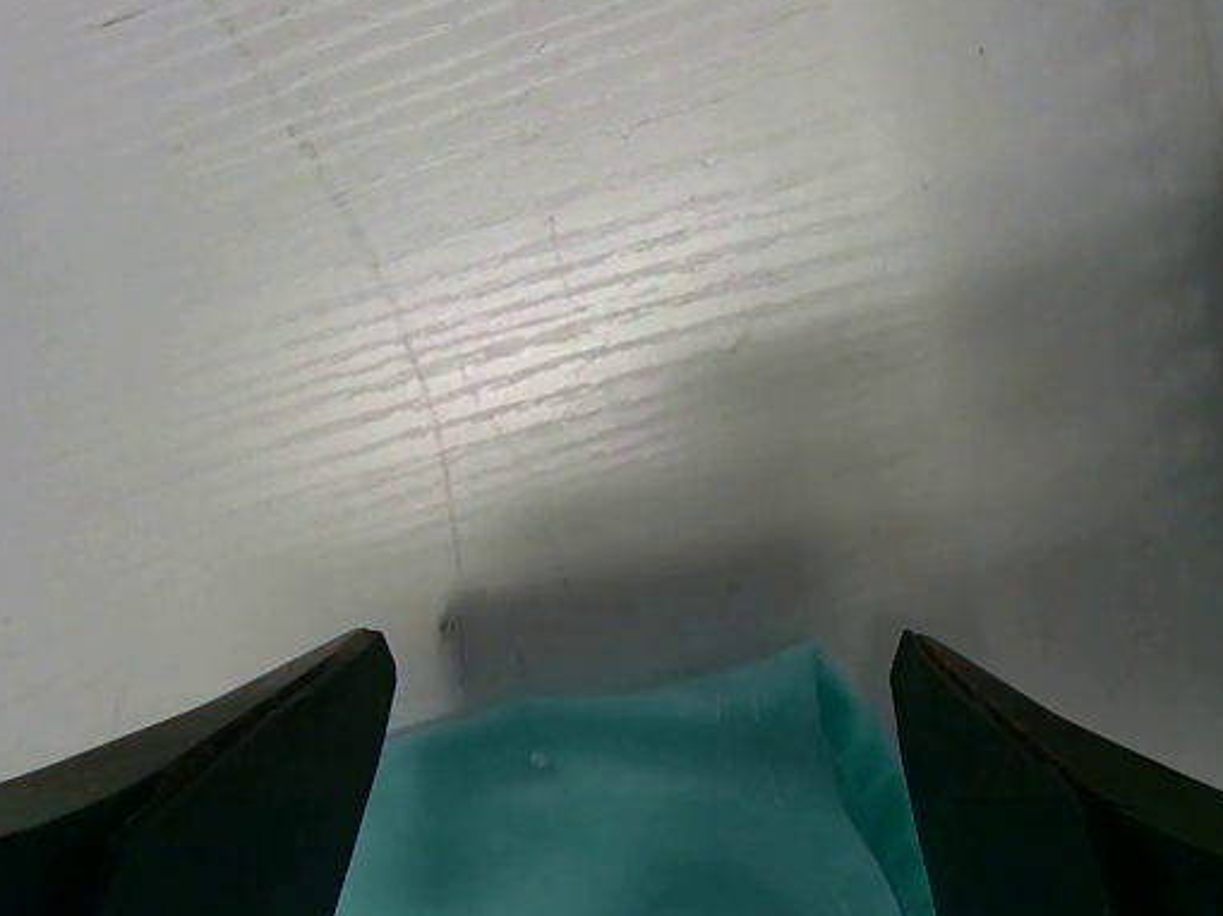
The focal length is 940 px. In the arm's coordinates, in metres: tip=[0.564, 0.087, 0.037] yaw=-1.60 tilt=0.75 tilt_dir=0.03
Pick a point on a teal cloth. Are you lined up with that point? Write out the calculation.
Teal cloth: pixel (648, 905)
Where the gripper would land if lowered vertically: (651, 629)
Gap right in the picture ≈ 0.000 m
Gap up in the picture ≈ -0.053 m
Picture right, in the arm's axes = (cos(yaw), sin(yaw)) = (cos(-1.60), sin(-1.60)) = (-0.029, -1.000)
Picture up, in the arm's axes = (-sin(yaw), cos(yaw)) = (1.000, -0.029)
Move = gap right · picture right + gap up · picture up = 0.000 · (-0.029, -1.000) + (-0.053) · (1.000, -0.029) = (-0.053, 0.002) m
New position = tip + move = (0.564, 0.087) + (-0.053, 0.002) = (0.511, 0.089) m
Length of the move = √((-0.053)² + 0.002²) = 0.053 m
Lined up (within 0.02 m)? 0.053 ≥ 0.02, so no
